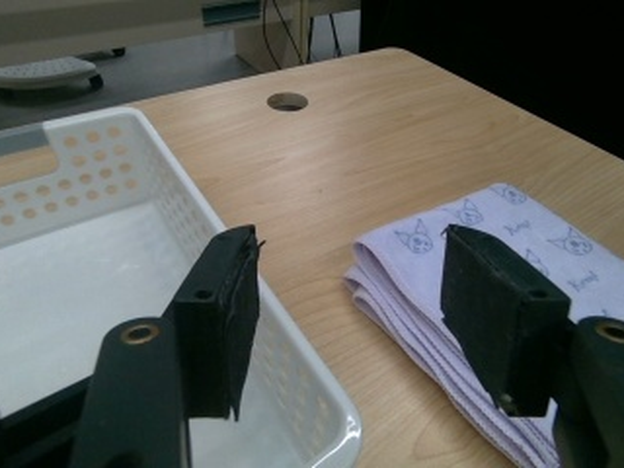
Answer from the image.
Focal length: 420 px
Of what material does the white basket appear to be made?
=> The white basket appears to be made of plastic.
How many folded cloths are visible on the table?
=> One folded cloth.
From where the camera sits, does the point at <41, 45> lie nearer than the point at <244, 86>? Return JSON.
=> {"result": false}
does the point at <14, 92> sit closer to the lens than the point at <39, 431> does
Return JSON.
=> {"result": false}
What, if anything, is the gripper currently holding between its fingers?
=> The gripper is not holding anything between its fingers.
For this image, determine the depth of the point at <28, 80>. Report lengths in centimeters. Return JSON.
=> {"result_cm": 155.0}
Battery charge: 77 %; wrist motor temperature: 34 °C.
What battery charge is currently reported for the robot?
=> The reported battery charge is 77 %.
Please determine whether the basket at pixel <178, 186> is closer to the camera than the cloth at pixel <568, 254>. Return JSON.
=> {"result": true}
